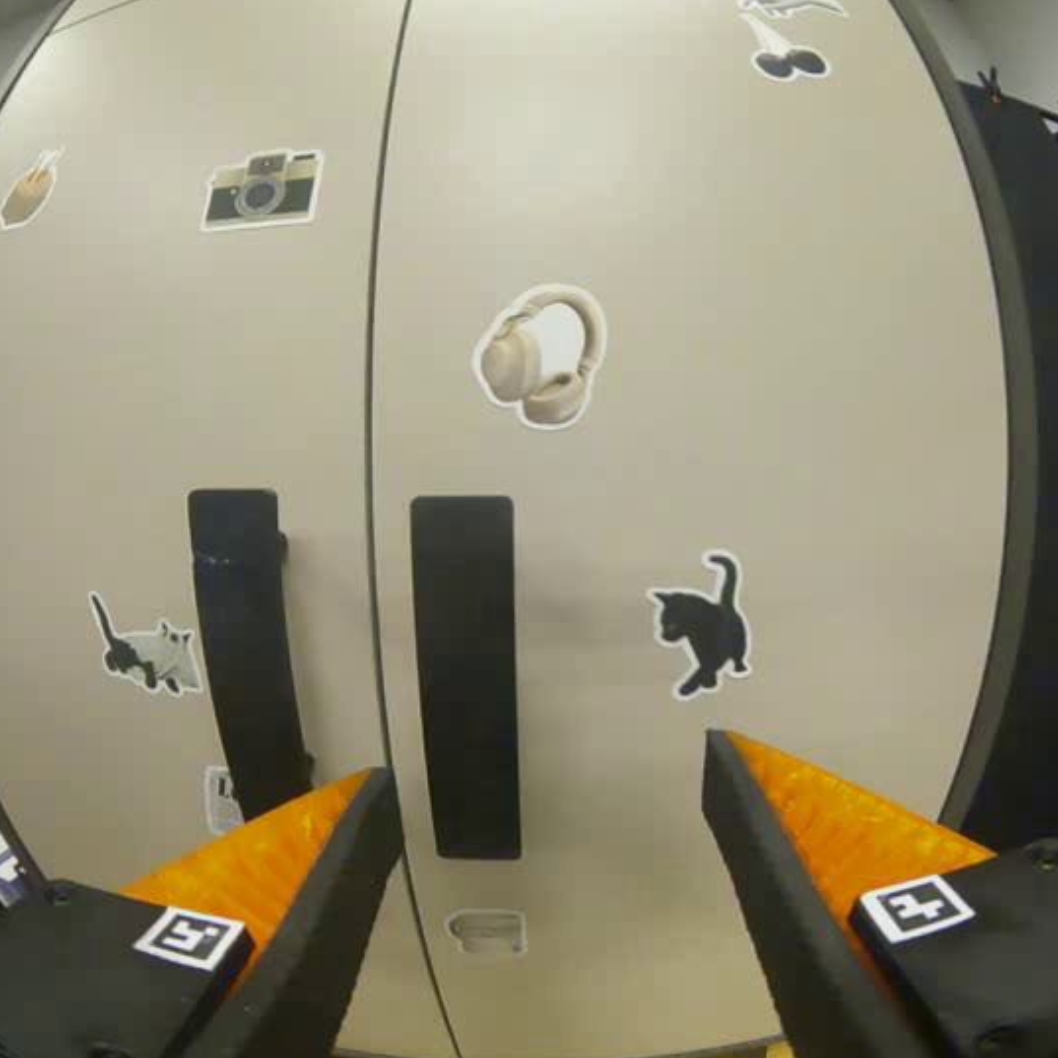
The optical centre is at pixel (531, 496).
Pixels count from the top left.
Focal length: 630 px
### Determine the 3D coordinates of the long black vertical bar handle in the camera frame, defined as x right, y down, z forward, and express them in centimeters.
(-2.0, 6.2, 18.7)

